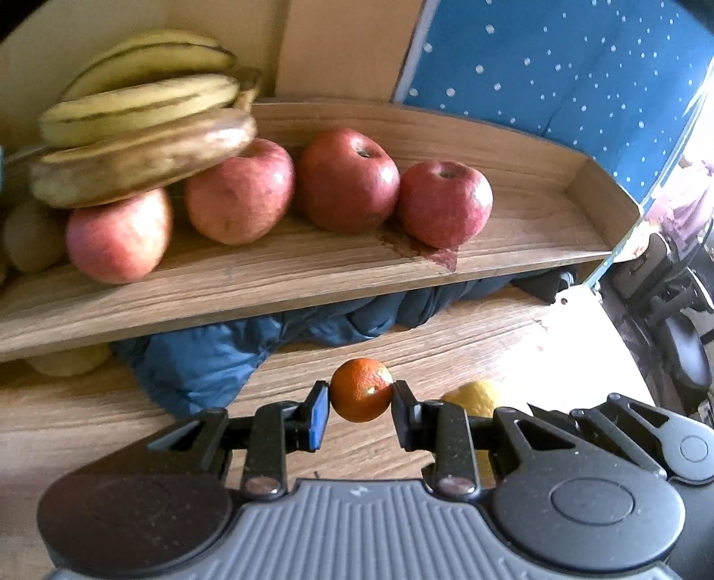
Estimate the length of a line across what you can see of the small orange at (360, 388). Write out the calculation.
Actual span ~ 3.0 cm
Edge pixels: (357, 422), (364, 357)
Span in pixels = sqrt((364 - 357)**2 + (422 - 357)**2) = 65 px
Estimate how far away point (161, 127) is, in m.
0.114
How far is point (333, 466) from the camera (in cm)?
19.7
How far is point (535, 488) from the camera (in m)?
0.054
